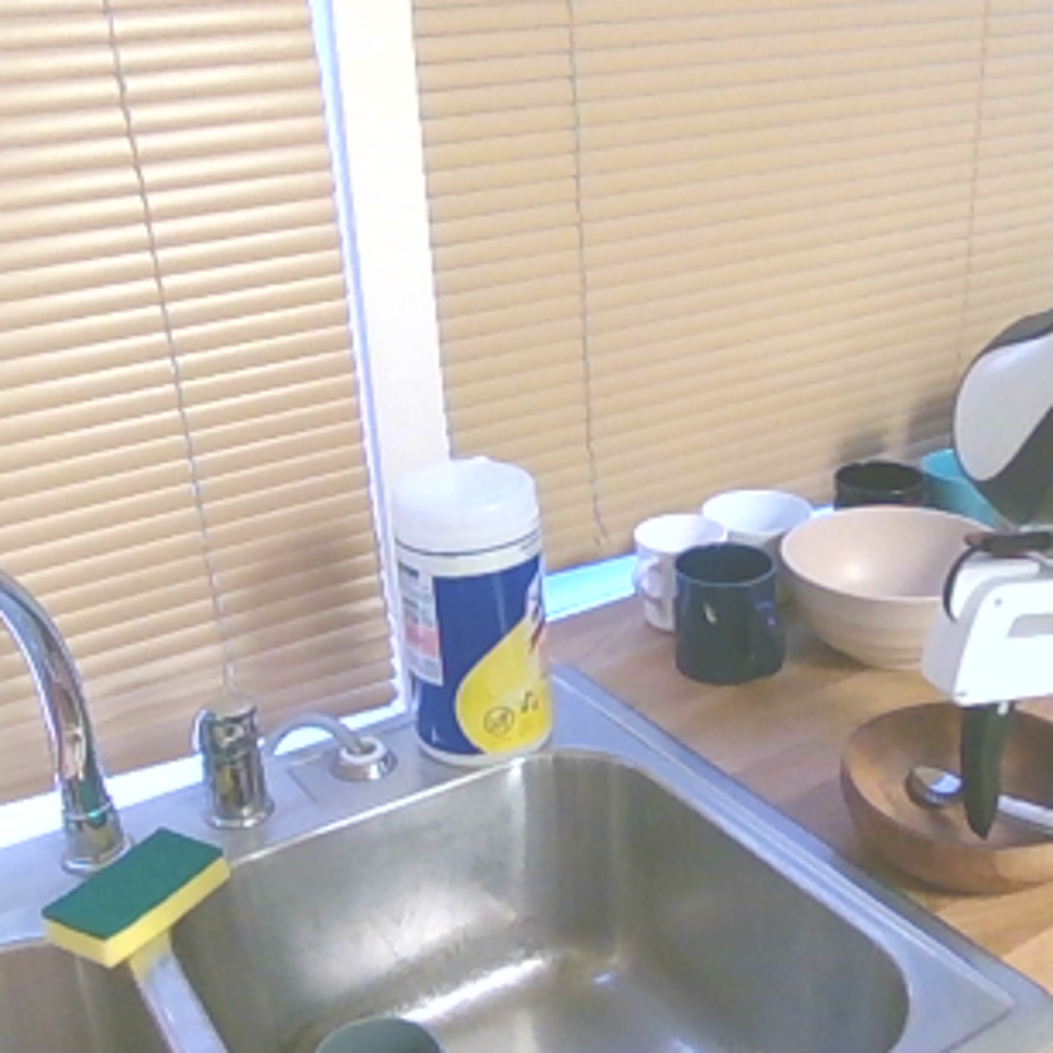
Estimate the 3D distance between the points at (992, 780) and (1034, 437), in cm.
26.8
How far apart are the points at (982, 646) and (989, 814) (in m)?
0.12
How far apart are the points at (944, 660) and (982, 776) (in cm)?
9.3
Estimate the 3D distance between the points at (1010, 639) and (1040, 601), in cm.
2.7
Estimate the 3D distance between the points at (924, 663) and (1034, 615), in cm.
6.6
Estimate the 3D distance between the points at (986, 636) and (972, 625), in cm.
1.2
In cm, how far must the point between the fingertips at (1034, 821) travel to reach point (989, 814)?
5.2
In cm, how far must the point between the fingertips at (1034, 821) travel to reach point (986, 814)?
5.4
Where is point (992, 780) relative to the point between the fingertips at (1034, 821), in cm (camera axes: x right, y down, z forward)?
-4.0, -3.3, -4.1
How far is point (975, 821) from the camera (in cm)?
81.6
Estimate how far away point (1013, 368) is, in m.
0.62
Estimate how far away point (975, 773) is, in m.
0.81
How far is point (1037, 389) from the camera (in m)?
0.61
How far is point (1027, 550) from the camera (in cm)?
75.2
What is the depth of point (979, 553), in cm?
74.1
